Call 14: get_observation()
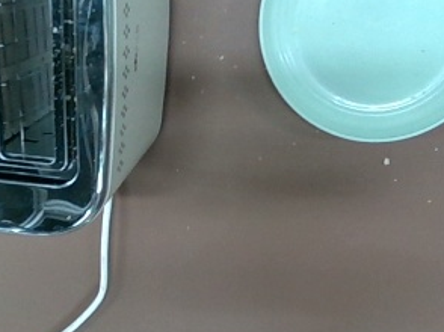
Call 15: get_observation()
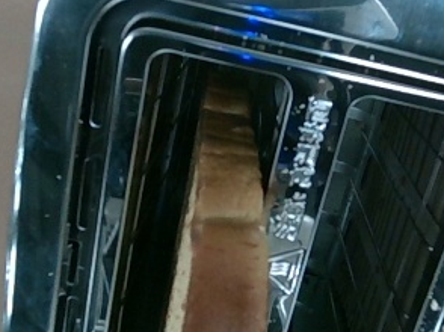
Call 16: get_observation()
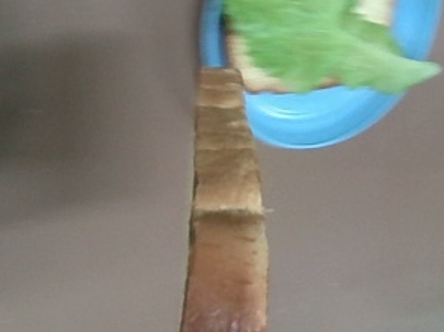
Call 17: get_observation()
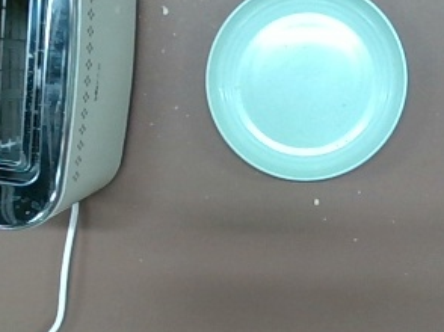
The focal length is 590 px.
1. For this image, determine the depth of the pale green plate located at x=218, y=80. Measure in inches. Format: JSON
{"result_in": 23.4}
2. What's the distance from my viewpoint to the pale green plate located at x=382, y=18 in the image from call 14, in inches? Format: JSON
{"result_in": 19.2}
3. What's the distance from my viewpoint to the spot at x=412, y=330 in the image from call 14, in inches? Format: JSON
{"result_in": 23.4}
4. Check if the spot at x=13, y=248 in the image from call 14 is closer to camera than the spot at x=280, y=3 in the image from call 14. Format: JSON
{"result": false}
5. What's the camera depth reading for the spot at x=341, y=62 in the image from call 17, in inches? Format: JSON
{"result_in": 23.1}
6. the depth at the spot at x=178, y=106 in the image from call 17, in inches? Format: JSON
{"result_in": 24.4}
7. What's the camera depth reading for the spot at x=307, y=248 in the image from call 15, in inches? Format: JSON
{"result_in": 6.3}
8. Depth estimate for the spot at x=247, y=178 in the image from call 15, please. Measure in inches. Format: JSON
{"result_in": 6.1}
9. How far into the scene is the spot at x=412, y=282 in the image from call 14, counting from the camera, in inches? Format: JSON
{"result_in": 22.7}
